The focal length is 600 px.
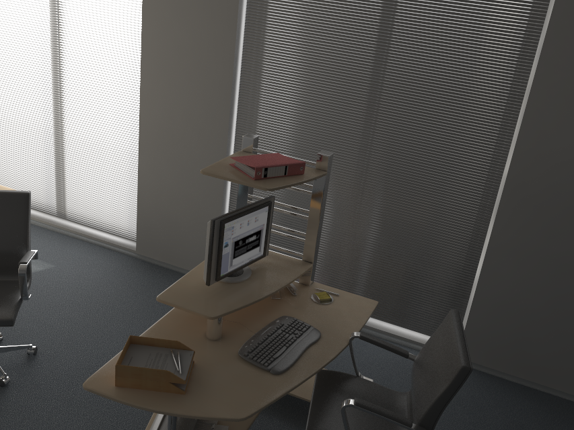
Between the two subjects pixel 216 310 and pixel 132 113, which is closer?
pixel 216 310

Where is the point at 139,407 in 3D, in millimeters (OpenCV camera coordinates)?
(-622, 813, 2523)

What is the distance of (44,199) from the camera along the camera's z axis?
18.3 feet

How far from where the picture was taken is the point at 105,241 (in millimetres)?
5335

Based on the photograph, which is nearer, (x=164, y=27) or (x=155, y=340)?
(x=155, y=340)

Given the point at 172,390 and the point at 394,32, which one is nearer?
the point at 172,390

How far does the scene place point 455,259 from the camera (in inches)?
165

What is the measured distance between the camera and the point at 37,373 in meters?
3.71

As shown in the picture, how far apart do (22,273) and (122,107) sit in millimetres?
1948

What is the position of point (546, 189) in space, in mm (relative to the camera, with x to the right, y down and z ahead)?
(1625, -158, 3746)

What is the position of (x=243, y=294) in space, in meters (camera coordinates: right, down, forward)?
(-0.23, 0.42, 3.15)

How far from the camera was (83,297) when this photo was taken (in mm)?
4553

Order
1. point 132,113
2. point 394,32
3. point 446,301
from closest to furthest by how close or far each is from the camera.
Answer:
point 394,32, point 446,301, point 132,113

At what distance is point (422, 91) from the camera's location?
12.8ft

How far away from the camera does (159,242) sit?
5.10m

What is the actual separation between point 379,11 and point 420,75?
496 mm

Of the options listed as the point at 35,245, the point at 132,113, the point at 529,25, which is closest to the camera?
the point at 529,25

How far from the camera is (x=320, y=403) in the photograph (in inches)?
116

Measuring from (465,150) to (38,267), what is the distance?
136 inches

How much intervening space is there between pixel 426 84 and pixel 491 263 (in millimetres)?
1272

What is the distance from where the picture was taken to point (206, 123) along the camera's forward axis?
14.9 feet

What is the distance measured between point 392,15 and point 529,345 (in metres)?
2.42

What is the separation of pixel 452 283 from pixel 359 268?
2.24 feet
